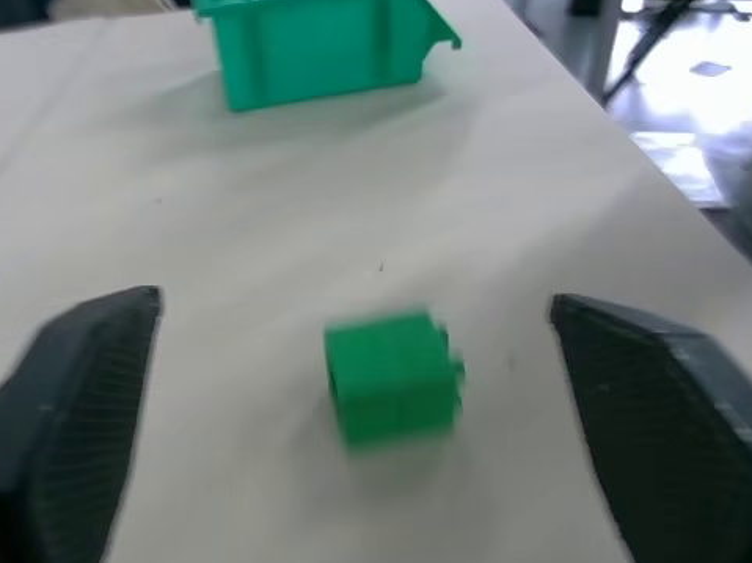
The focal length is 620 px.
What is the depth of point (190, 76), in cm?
52.4
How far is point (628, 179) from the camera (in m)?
0.325
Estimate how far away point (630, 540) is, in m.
0.078
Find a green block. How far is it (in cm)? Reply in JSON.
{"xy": [394, 369], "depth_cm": 19.7}
